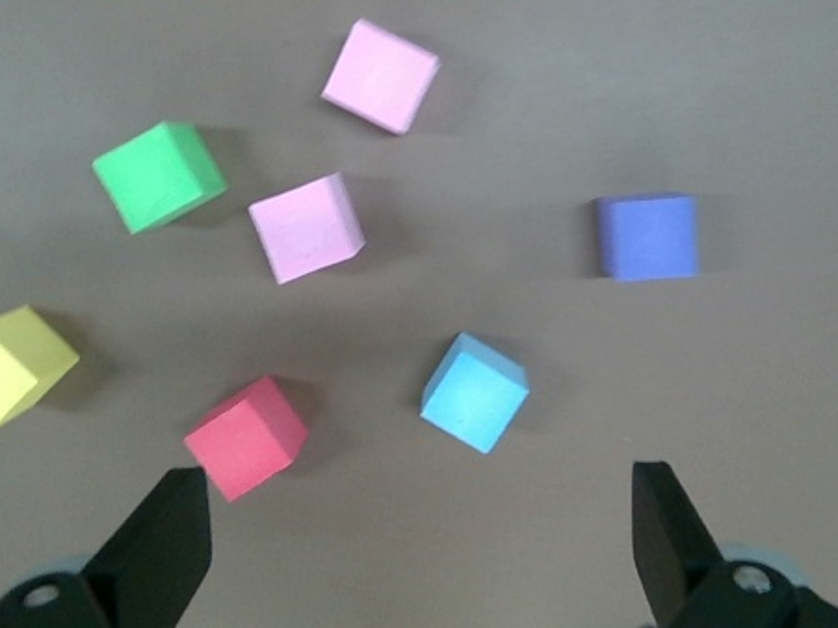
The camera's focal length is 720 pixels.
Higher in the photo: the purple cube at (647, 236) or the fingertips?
the purple cube at (647, 236)
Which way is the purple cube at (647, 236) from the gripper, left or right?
right
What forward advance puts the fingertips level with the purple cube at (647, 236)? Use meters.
0.367 meters
